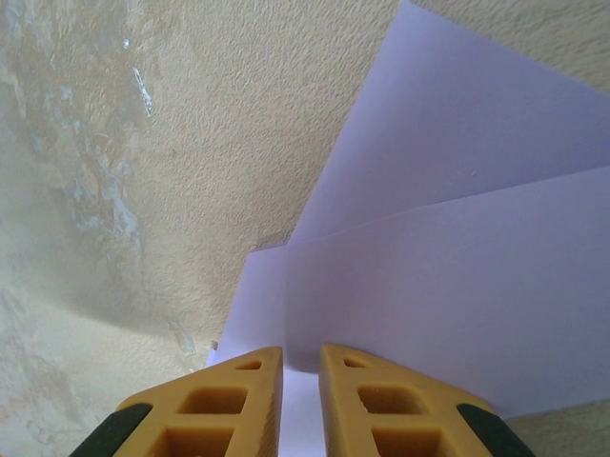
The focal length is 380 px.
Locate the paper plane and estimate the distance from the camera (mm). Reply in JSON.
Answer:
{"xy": [457, 286], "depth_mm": 67}

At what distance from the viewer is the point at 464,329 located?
0.07m

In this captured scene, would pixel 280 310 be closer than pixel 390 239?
No

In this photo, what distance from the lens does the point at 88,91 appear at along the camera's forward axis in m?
0.11

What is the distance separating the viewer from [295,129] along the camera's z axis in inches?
3.02

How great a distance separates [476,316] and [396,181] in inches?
1.10

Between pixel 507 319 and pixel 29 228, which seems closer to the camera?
pixel 507 319

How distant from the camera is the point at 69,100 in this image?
117 mm

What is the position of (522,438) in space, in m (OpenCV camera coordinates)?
(0.042, 0.041, 0.071)

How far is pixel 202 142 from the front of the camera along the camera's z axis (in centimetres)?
9.2

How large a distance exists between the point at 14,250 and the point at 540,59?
22.2cm

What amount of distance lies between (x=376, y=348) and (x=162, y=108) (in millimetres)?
78

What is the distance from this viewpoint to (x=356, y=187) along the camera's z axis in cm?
7.2

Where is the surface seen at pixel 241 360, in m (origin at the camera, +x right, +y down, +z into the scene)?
(-0.013, 0.029, 0.082)

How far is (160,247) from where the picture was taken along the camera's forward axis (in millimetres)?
115

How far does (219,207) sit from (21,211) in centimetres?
12.3

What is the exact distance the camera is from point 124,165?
112 millimetres
